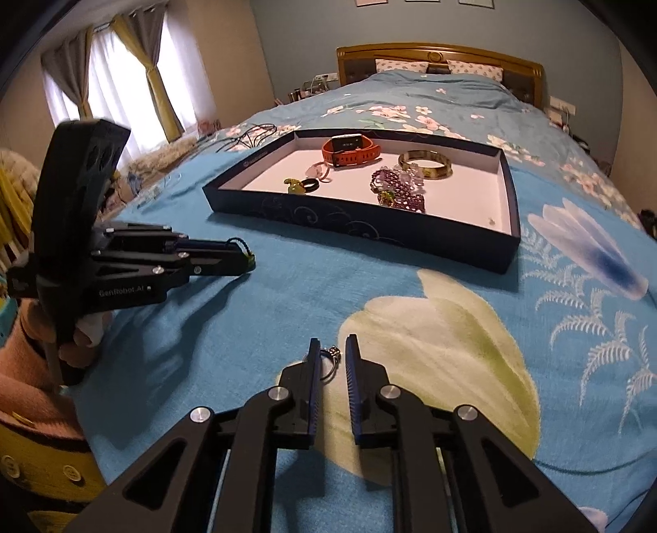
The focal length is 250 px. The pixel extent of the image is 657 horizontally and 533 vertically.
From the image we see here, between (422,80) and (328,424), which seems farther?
(422,80)

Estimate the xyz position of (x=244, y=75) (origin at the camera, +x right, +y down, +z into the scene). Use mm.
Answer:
(-906, -2217, 1874)

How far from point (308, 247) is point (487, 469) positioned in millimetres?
174

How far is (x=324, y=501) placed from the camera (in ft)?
0.259

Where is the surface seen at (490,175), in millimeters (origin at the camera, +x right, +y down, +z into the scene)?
(185, -125, 228)

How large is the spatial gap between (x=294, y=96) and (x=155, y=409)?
8.831ft

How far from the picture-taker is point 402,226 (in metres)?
0.158

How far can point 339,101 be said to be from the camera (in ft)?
2.925

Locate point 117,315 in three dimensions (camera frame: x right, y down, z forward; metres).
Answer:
(-0.205, 0.030, 0.178)

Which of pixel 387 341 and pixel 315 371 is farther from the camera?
pixel 387 341

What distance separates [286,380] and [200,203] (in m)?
0.289

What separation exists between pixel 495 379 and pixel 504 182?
0.198m

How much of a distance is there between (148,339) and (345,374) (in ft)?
0.494

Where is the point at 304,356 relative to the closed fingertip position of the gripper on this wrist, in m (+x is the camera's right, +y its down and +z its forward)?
(-0.015, 0.002, 0.000)

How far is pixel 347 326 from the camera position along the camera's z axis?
0.455ft

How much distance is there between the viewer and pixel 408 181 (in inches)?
8.30

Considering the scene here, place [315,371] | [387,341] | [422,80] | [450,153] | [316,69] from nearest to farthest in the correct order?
[315,371] → [387,341] → [450,153] → [422,80] → [316,69]

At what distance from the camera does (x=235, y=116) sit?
2080 mm

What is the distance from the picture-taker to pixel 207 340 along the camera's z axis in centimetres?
14.7

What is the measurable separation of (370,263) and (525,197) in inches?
7.69

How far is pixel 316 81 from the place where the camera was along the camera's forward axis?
1.944 metres

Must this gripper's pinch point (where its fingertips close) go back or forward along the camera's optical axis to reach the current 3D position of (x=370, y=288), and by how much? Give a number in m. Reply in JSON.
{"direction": "forward", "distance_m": 0.024}

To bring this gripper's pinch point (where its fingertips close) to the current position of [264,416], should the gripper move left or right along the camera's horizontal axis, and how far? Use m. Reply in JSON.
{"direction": "left", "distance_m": 0.020}

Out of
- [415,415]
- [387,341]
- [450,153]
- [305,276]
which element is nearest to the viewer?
[415,415]

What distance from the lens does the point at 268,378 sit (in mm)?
124

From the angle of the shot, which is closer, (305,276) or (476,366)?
(476,366)

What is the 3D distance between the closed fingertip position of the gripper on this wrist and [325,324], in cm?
1.9
